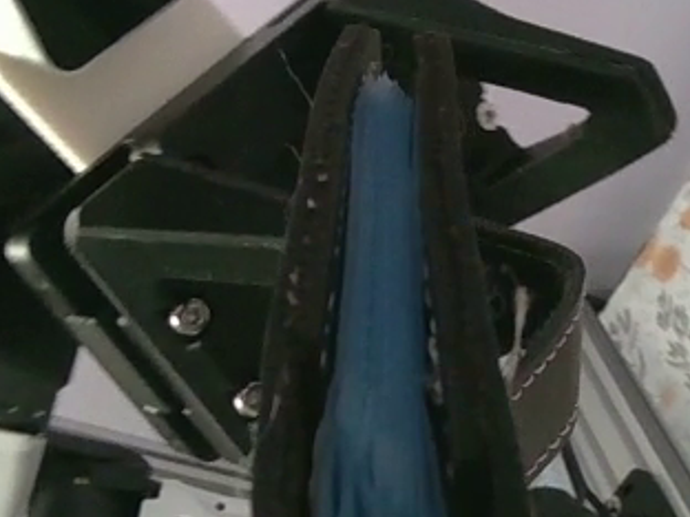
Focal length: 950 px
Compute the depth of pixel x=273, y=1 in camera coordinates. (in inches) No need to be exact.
About 26 in.
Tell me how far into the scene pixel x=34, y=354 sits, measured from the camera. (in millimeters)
About 302 mm.
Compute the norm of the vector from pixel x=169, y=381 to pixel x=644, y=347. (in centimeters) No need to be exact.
About 58 cm.
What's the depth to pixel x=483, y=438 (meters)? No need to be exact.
About 0.07 m.
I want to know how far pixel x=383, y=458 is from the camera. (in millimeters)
About 68 mm.
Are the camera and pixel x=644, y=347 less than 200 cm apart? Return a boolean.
True
